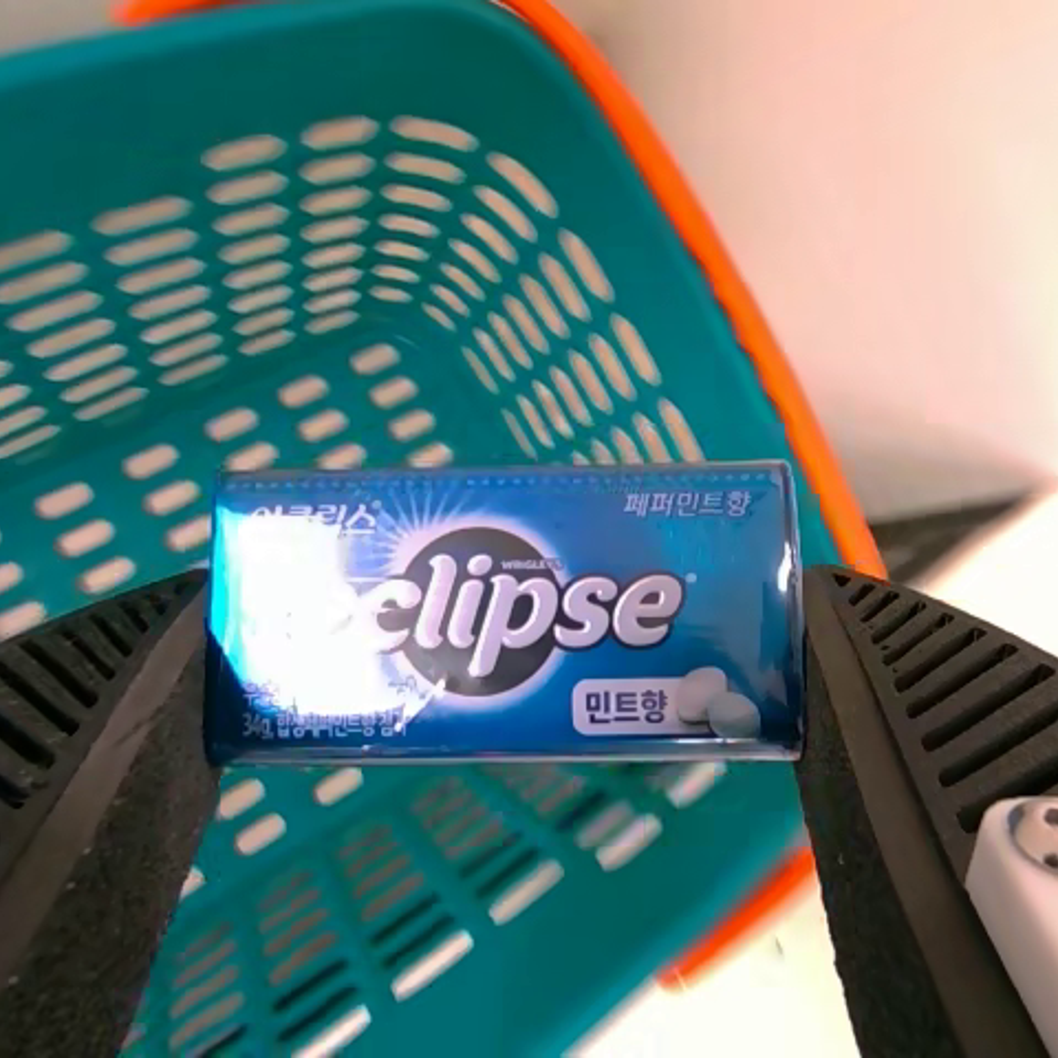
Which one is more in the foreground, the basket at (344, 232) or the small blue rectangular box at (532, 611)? small blue rectangular box
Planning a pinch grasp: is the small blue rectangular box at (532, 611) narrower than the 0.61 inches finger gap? nope
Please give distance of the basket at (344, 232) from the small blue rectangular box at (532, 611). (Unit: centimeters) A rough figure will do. 25
